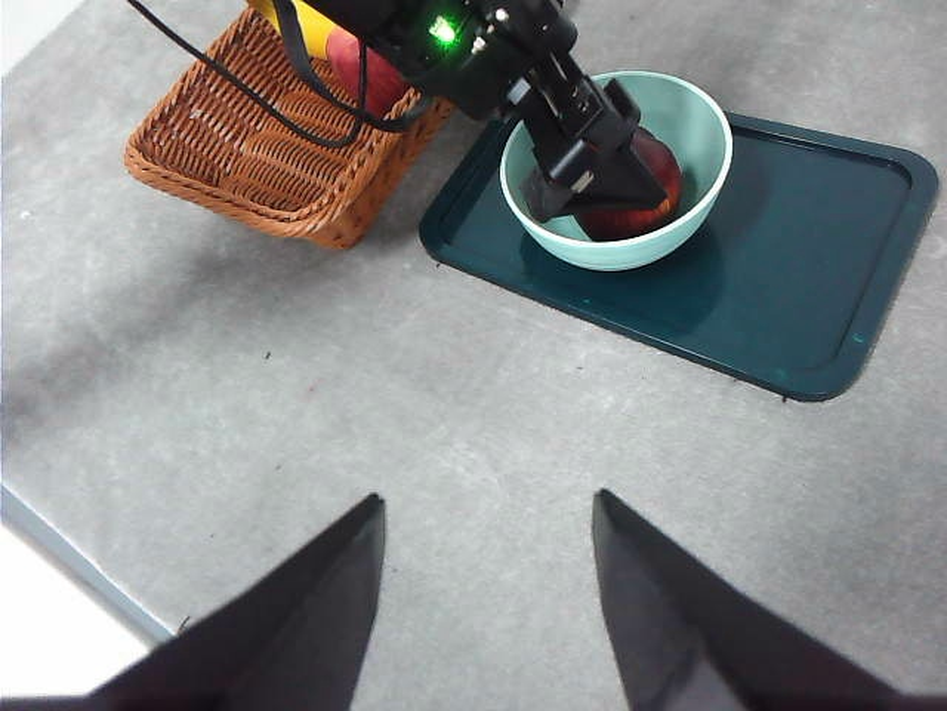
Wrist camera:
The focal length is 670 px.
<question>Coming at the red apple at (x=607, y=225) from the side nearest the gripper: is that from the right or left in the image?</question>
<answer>left</answer>
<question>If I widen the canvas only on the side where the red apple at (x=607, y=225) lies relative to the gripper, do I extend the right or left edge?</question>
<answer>right</answer>
